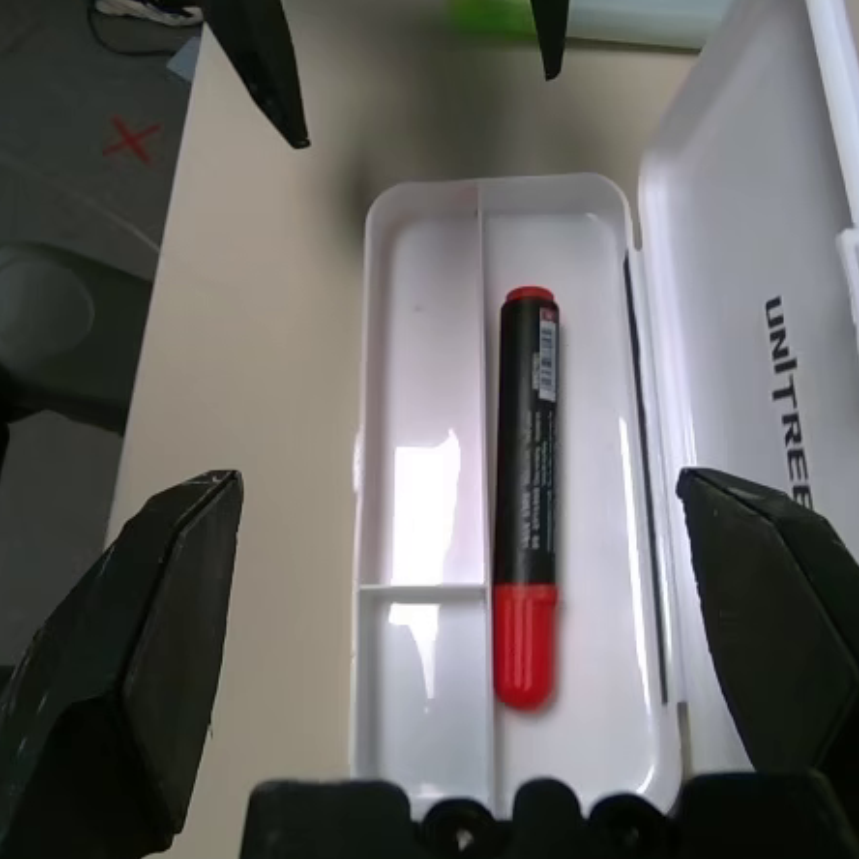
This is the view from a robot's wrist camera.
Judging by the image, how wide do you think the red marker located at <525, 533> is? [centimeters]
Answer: 1.7 cm.
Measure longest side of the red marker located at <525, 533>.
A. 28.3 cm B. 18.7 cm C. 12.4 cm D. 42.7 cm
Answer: C
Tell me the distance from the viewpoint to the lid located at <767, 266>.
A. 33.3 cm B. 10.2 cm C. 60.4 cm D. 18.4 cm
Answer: D
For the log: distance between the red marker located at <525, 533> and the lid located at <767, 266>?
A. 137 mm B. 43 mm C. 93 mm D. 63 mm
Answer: C
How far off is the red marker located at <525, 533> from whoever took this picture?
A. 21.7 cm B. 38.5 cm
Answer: A
